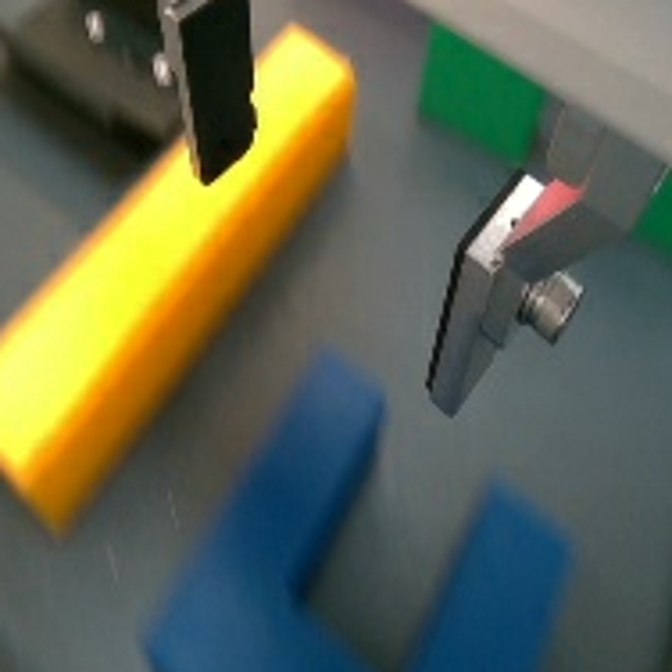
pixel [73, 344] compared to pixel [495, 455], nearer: Pixel [73, 344]
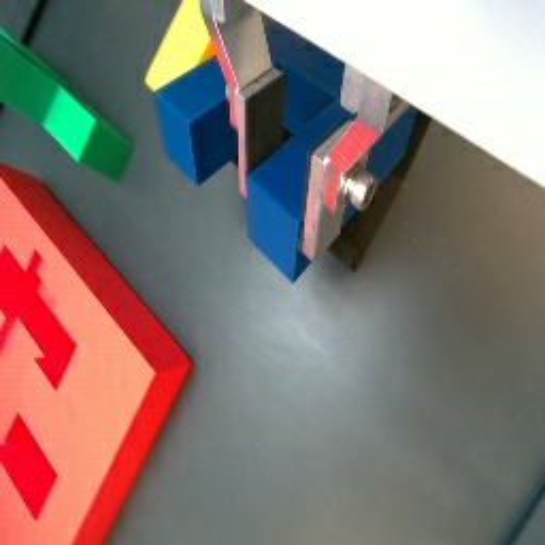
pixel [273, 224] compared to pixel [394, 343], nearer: Pixel [273, 224]
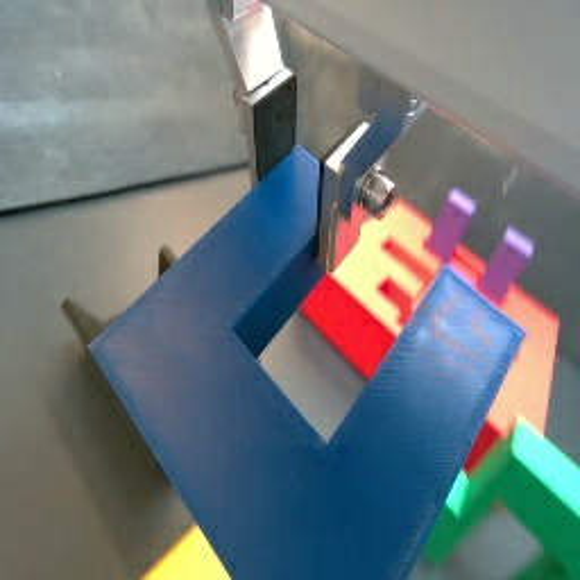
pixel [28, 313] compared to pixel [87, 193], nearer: Pixel [28, 313]
